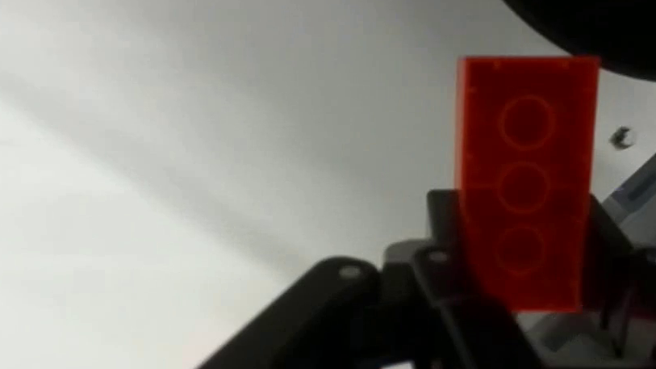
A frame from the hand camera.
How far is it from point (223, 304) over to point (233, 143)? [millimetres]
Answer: 77 millimetres
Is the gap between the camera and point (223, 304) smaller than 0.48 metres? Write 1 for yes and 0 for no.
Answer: 1
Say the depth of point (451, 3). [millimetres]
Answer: 206 millimetres
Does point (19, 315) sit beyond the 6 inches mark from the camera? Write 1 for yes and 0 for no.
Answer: 1
